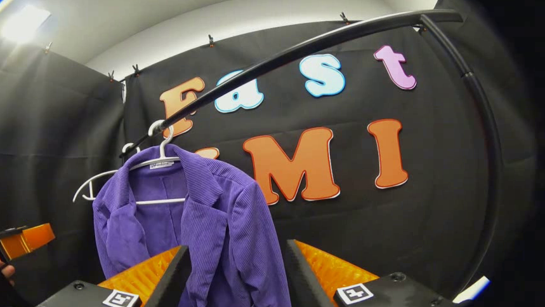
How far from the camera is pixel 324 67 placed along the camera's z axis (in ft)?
2.842

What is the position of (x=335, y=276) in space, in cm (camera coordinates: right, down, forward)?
(4.2, 7.9, 9.5)

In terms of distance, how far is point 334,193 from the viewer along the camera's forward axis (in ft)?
2.569

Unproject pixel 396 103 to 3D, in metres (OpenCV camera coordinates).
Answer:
(0.583, -0.254, 0.791)

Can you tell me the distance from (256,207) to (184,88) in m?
0.899

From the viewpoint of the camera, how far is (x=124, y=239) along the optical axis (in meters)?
0.315

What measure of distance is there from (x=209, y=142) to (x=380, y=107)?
805 mm

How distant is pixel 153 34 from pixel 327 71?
2.024 m

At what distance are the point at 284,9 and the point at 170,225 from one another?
196.2 cm

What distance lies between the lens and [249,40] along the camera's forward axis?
37.97 inches

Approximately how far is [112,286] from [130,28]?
9.163 ft

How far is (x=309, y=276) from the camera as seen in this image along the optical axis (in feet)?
0.317

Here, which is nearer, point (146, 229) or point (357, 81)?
point (146, 229)

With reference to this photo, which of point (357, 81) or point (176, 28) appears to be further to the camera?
point (176, 28)

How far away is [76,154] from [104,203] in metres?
0.658

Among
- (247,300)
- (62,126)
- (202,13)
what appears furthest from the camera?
(202,13)

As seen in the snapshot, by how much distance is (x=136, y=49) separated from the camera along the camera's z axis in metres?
1.623

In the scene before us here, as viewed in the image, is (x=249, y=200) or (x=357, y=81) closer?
(x=249, y=200)

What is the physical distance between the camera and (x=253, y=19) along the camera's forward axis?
4.665ft

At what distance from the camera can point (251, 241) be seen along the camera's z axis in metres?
0.365

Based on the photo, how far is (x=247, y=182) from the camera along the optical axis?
0.400 m

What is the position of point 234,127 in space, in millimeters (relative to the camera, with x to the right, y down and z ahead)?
(-168, -133, 891)

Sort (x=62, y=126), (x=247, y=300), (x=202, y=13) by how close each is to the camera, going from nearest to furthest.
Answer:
1. (x=247, y=300)
2. (x=62, y=126)
3. (x=202, y=13)
